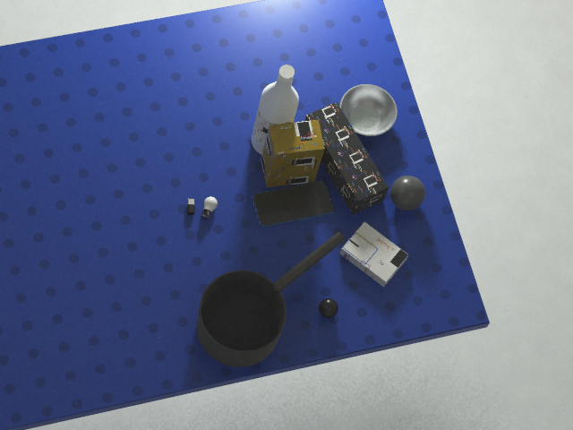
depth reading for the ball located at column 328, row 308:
3.51m
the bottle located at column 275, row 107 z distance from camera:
3.49m
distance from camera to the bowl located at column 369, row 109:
3.74m
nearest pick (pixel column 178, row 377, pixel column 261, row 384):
Pixel column 178, row 377
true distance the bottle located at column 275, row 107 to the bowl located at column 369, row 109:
0.32m
